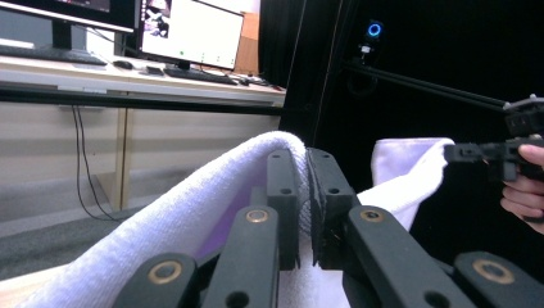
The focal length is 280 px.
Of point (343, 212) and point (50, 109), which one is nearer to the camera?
point (343, 212)

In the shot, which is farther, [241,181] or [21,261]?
[21,261]

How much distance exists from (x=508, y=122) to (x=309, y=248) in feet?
1.433

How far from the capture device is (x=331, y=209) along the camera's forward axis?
0.078m

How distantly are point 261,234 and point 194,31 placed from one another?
1.811 m

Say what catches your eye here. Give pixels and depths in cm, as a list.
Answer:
- cloth (193, 212): 9.4 cm

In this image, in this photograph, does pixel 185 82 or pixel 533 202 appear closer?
pixel 533 202

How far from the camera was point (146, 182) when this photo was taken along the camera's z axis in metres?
1.749

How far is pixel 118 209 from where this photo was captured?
59.95 inches

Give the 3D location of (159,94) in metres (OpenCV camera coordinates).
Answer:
(-0.549, -0.293, 1.370)

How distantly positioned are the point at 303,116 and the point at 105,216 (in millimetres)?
1192

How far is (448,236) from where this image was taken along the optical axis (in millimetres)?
1217

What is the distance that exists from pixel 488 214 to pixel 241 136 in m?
1.371

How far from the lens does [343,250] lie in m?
0.078

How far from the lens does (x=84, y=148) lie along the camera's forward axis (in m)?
1.265

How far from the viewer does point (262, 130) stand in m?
1.985

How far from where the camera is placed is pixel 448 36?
3.807 ft

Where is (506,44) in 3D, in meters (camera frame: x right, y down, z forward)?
(0.877, -0.407, 1.027)
